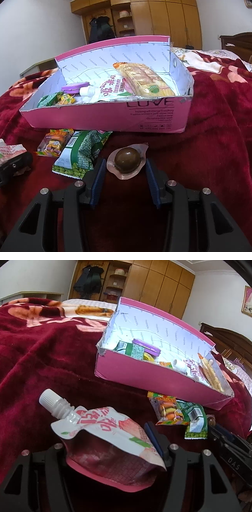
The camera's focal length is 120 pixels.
Question: how far away is the spout pouch at [108, 431] from the spot at [122, 327]
Answer: 251 millimeters

Question: What depth would a depth sensor at the camera report for the spout pouch at [108, 431]?
Answer: 70 millimeters

Question: Between the spot at [39, 447] and the spot at [122, 327], what's closest to the camera?
Answer: the spot at [39, 447]

Question: camera to the spot at [132, 349] distance pls
Answer: 165 millimeters

